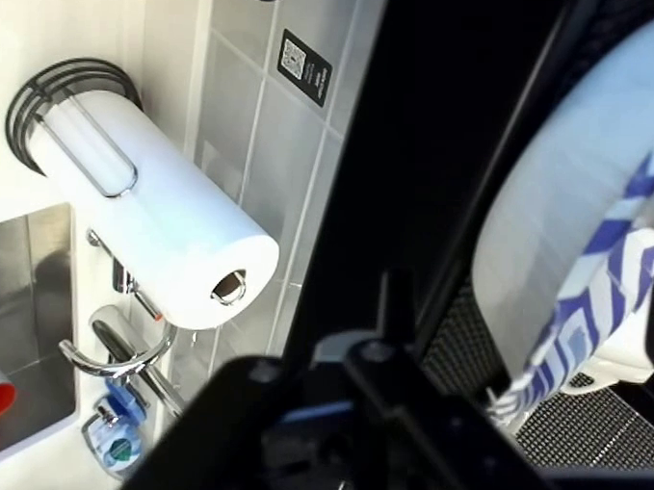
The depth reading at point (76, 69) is 877 mm.
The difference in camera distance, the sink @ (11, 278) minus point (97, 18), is 445 mm.
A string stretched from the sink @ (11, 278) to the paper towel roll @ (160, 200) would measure 668 mm.
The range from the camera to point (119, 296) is 1190 mm.
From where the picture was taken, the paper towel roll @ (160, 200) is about 767 mm away.
